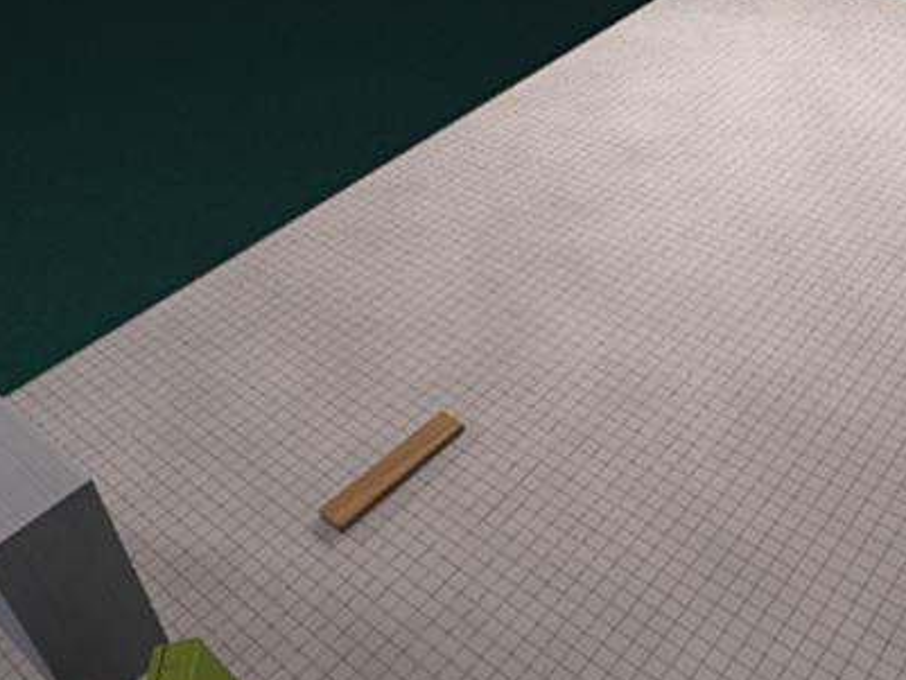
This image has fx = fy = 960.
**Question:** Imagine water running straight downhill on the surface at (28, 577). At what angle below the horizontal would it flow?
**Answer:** around 90°

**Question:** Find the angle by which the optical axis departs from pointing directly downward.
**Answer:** around 49°

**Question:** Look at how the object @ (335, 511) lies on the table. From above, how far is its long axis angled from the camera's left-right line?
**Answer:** around 46°

